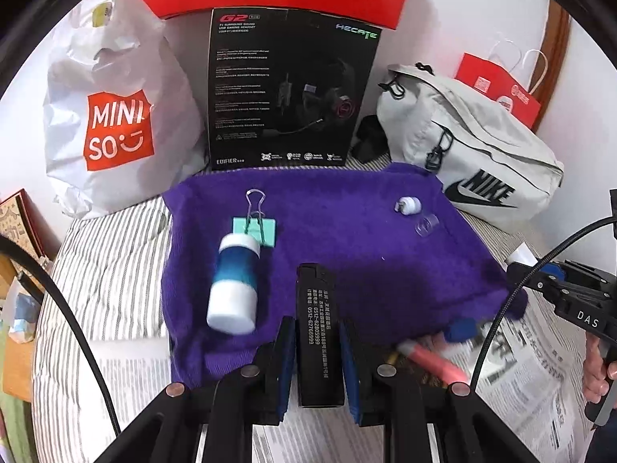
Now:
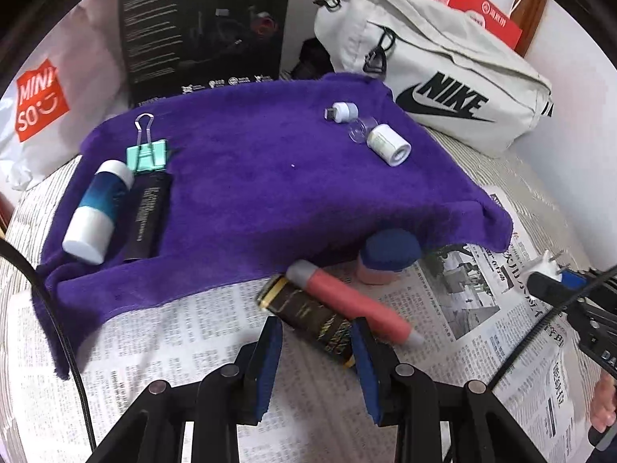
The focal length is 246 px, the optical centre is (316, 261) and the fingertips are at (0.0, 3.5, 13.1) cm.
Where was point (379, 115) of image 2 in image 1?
[435, 208]
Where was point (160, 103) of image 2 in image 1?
[249, 172]
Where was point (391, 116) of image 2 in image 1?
[443, 209]
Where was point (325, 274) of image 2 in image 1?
[420, 346]
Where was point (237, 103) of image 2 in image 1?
[321, 186]
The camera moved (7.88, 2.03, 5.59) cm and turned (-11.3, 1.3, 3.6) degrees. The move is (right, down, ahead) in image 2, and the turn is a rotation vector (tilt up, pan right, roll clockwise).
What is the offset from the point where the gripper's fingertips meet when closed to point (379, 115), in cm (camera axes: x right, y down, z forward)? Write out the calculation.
In image 1: (435, 208)
Lens distortion: too large to triangulate
Depth ~ 23.9 cm
Right of the camera ~ 7.2 cm
Down from the camera ~ -16.7 cm
Offset = (right, down, depth) - fingertips = (7.2, -16.7, 23.9) - (0.0, 3.5, 13.1) = (7.2, -20.2, 10.8) cm
Between the fingers? no
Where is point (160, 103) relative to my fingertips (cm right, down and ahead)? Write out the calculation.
In image 1: (249, 172)
Lens distortion: too large to triangulate
Depth ~ 17.8 cm
Right of the camera ~ -16.3 cm
Down from the camera ~ -16.5 cm
Offset = (right, down, depth) - fingertips = (-16.3, -16.5, 17.8) - (0.0, 3.5, 13.1) = (-16.3, -20.0, 4.7) cm
Between the fingers? no
